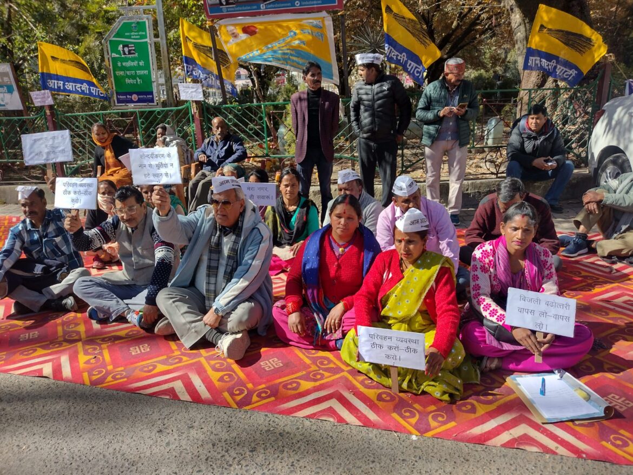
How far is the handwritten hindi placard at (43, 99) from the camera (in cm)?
710.2
